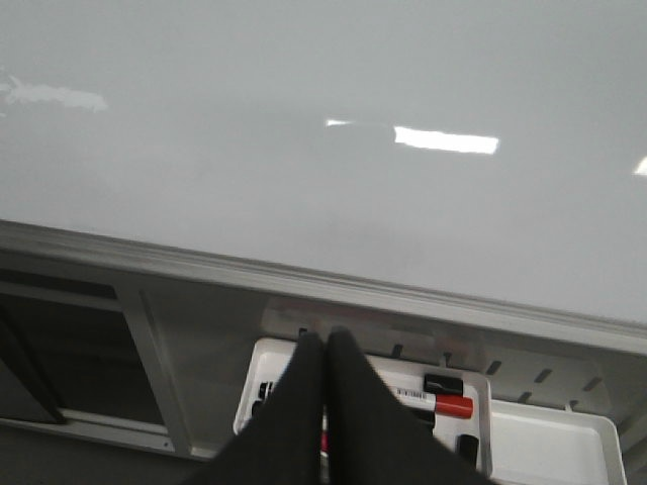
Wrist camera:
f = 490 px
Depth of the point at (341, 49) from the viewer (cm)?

26.6 cm

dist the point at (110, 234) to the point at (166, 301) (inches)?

4.1 in

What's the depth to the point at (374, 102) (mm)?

271 mm

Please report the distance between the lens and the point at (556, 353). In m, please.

0.313 m

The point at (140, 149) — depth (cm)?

29.0 cm

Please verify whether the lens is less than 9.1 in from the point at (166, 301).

no

